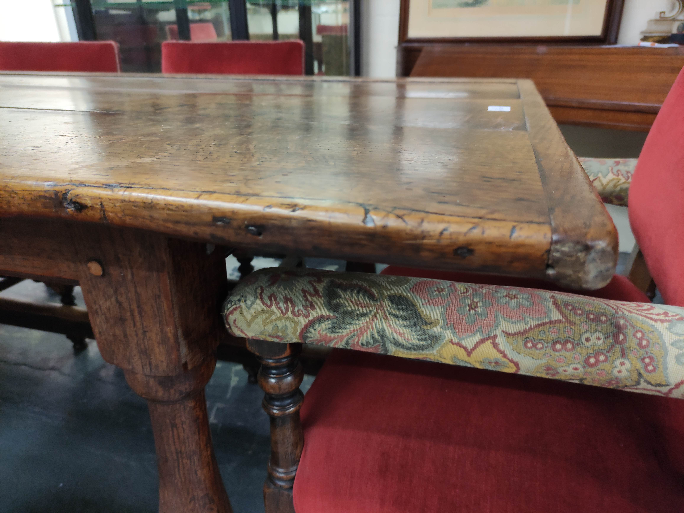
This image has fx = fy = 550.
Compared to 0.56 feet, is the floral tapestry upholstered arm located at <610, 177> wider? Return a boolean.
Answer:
False
